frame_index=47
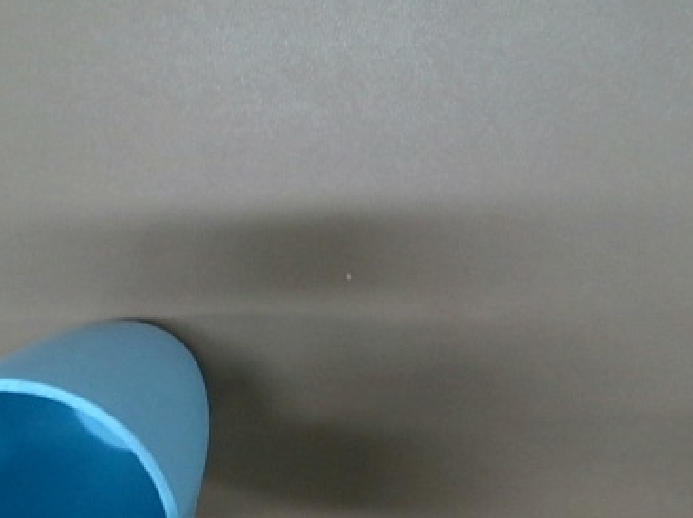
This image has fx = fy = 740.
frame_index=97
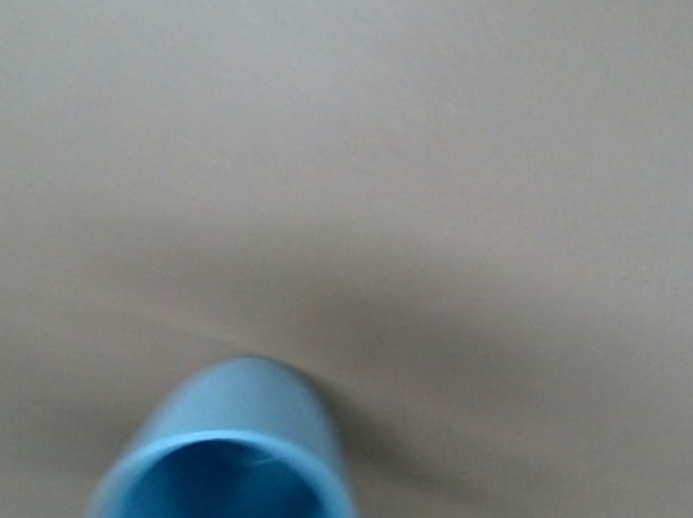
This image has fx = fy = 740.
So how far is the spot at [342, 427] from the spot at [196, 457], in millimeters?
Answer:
approximately 63 mm
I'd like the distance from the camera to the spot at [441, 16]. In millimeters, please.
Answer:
approximately 280 mm
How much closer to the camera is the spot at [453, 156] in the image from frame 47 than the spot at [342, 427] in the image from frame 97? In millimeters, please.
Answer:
51 mm
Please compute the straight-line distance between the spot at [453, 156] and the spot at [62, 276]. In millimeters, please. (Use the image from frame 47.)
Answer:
approximately 148 mm
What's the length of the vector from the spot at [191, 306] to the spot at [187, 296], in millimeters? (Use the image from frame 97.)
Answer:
approximately 4 mm
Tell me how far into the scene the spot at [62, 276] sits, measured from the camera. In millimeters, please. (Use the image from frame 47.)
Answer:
approximately 267 mm
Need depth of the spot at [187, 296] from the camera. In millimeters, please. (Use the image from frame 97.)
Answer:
approximately 300 mm
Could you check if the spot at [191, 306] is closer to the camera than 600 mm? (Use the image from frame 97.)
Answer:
yes
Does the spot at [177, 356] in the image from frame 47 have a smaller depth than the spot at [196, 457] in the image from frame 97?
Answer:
yes
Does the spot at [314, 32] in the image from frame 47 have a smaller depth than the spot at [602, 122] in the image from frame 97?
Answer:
yes
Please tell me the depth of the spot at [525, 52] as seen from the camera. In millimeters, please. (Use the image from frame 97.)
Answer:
approximately 283 mm
